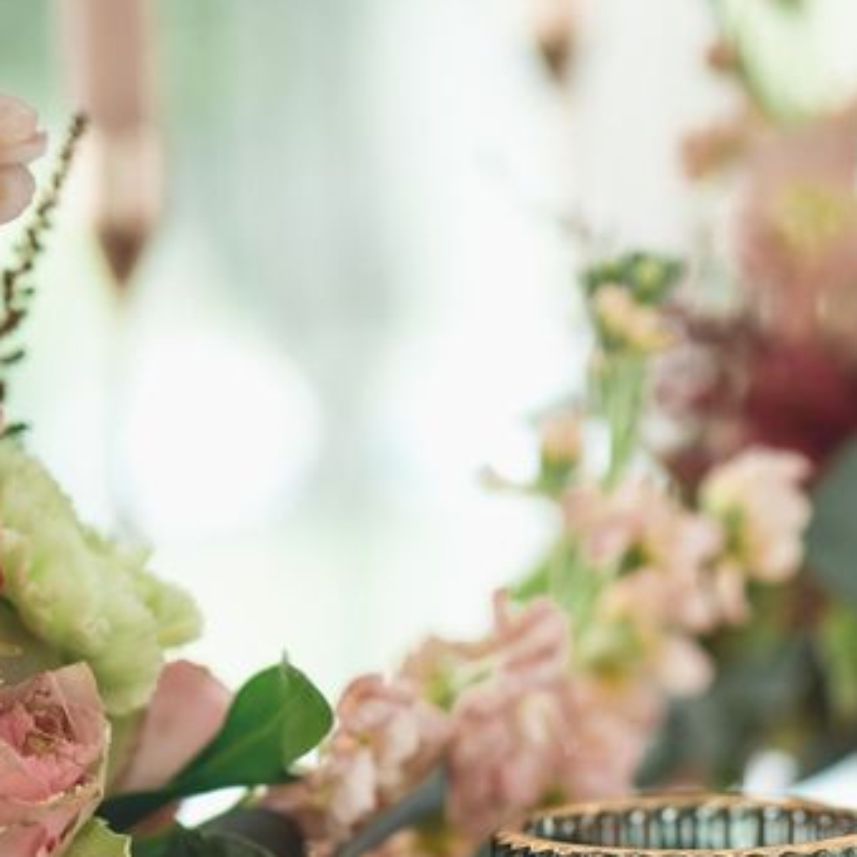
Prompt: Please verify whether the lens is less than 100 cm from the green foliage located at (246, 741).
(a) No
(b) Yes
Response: b

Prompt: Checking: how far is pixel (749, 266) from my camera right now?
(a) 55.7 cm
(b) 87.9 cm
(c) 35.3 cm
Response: b

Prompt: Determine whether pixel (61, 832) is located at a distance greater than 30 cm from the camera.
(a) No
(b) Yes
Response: b

